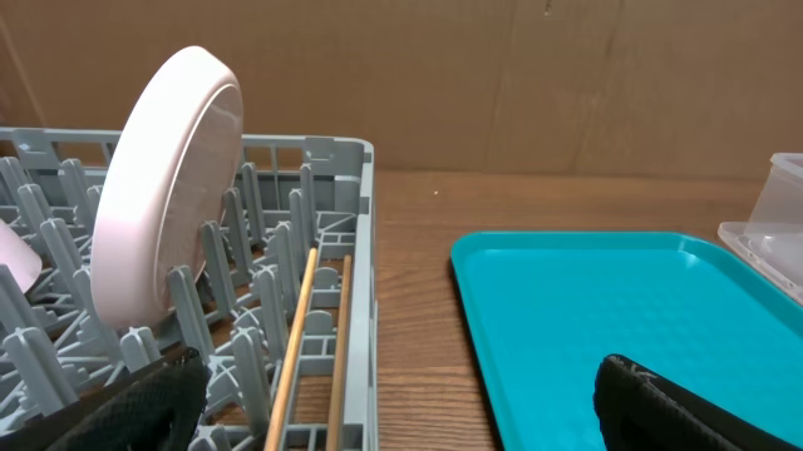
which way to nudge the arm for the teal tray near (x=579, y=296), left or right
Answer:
right
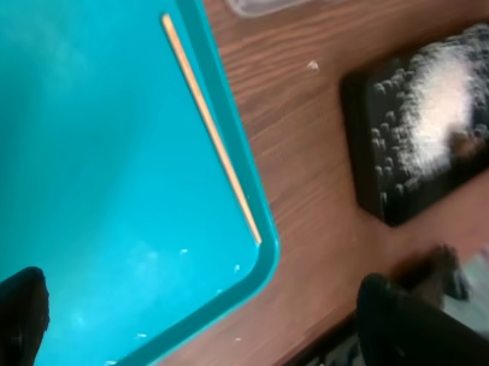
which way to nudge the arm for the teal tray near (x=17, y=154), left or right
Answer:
left
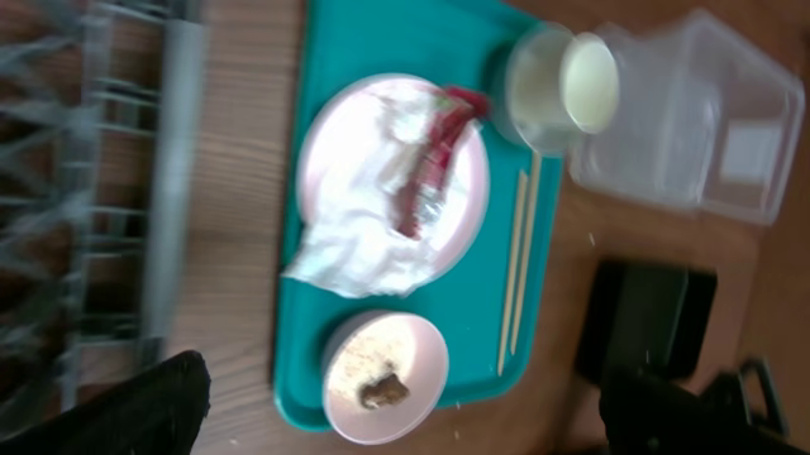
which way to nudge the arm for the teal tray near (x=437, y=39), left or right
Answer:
right
